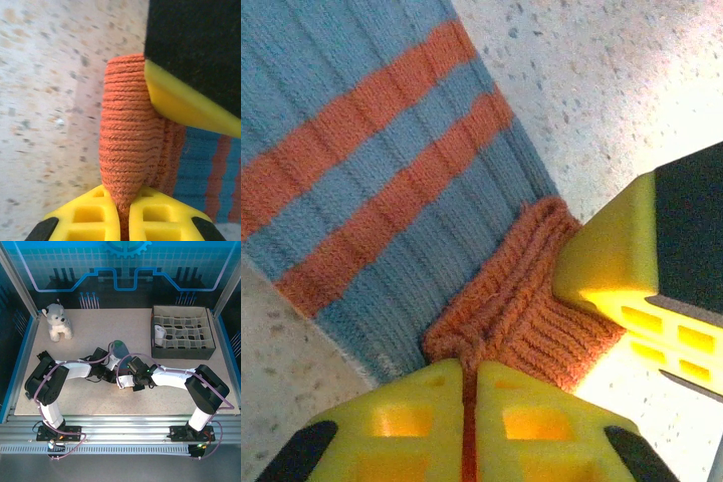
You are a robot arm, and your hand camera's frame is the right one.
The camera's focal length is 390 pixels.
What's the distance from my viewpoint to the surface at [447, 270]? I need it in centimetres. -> Around 9.8 cm.
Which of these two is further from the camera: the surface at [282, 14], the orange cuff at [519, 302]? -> The orange cuff at [519, 302].
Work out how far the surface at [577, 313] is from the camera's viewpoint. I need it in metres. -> Around 0.108 m.
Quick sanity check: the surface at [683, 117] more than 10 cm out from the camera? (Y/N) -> Y.
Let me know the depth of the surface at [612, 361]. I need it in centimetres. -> Around 15.6 cm.
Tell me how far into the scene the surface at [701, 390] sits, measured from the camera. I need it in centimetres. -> Around 11.0 cm.
